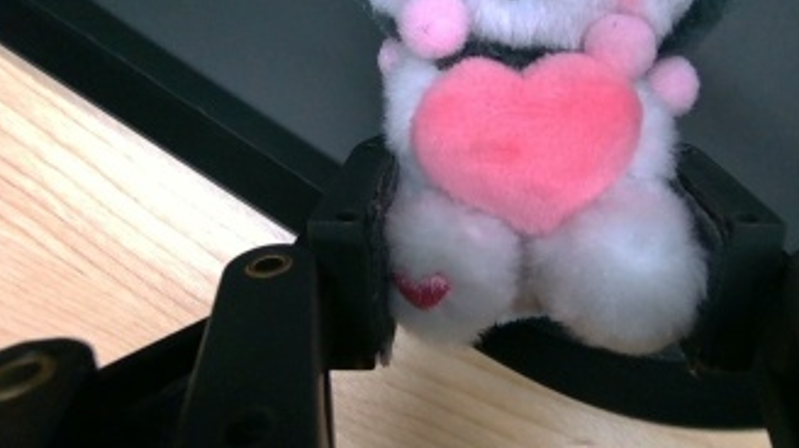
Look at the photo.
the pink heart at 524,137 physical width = 26 mm.
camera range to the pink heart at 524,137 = 62 mm.
